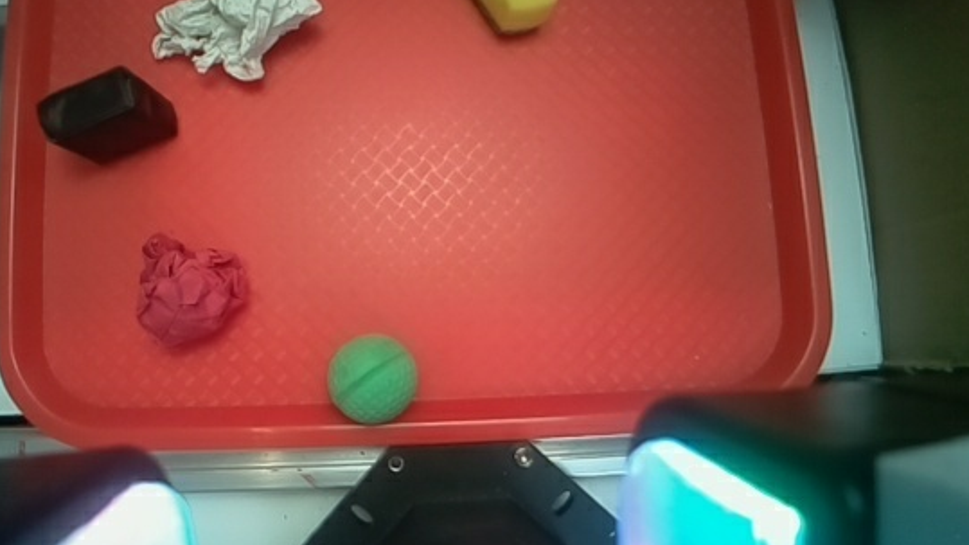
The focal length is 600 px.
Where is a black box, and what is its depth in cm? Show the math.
Location: (106, 116)
Edge pixels: (50, 140), (162, 96)
Span in the image = sqrt((162 - 50)**2 + (140 - 96)**2) = 120 px
Physical span ~ 5.3 cm
Distance = focal length * physical span / span in the image = 600 * 5.3 / 120 = 26.5 cm
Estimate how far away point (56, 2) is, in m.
0.302
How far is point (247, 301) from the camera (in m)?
0.287
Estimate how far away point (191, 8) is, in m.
0.288
